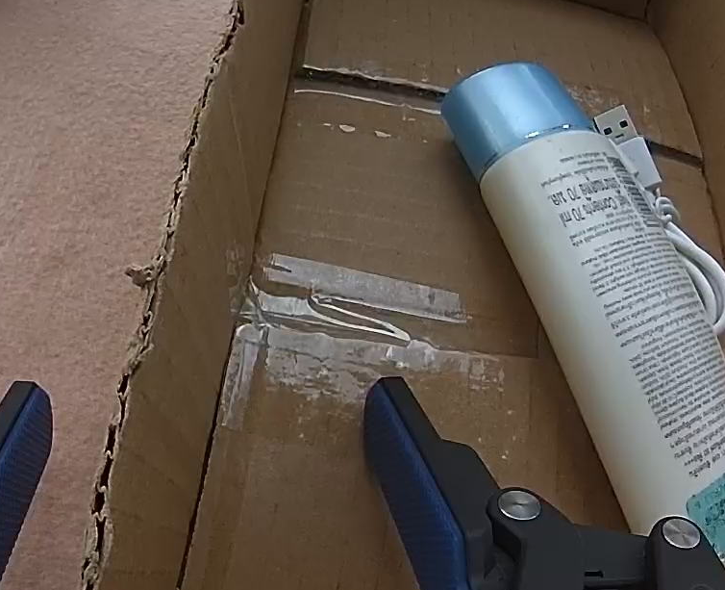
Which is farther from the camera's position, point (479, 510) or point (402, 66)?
point (402, 66)

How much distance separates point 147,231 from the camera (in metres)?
0.15

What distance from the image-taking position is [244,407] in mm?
135

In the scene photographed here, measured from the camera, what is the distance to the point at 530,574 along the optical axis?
74mm

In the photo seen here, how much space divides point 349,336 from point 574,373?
0.06m

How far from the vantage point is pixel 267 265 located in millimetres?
152

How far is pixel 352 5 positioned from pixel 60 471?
0.18m

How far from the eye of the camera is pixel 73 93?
0.537ft

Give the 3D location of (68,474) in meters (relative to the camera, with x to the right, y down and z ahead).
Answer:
(-0.067, 0.044, 0.123)

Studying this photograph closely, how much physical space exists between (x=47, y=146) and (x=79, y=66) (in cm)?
3.5

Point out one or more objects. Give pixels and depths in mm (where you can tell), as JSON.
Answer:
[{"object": "white USB cable", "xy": [692, 251]}, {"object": "blue cap", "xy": [517, 113], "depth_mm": 147}]

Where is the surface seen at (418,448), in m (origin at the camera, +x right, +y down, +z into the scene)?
(0.011, 0.027, 0.103)

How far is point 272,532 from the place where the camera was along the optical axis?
0.410 feet

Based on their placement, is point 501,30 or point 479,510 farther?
point 501,30

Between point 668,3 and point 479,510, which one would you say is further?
point 668,3

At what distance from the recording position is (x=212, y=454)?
129mm

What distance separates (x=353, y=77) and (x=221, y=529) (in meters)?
0.14

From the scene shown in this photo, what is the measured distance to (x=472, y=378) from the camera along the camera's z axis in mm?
148
